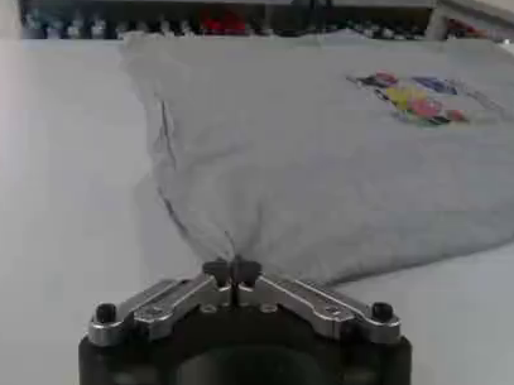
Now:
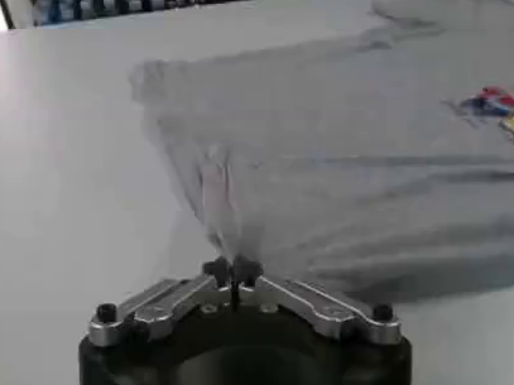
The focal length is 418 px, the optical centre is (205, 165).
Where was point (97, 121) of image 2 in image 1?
[31, 140]
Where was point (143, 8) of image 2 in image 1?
hidden
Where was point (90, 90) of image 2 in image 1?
[34, 106]
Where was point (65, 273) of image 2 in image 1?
out of view
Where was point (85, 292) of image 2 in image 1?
out of view
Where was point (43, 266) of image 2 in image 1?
out of view
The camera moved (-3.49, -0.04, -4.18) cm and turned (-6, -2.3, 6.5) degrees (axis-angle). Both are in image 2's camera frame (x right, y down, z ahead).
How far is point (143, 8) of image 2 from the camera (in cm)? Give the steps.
Same point in image 1: hidden, so can't triangulate
Depth ≈ 136.5 cm
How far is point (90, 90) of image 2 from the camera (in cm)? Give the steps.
Same point in image 1: (34, 106)
Lens distortion: small
Corrected for the turn = (34, 106) rotated by (6, 2.3, -6.5) degrees = (42, 81)
Shift in x = 42 - 90 = -48 px
Pixels from centre = 42 - 205 = -163 px
Depth = (focal length * move right - pixels from centre * move ahead) / shift = (418 * (-3.49) - (-163) * (-4.18)) / (-48) = (-1458.82 - 681.34) / (-48) = -2140.16 / (-48) = 44.6 cm
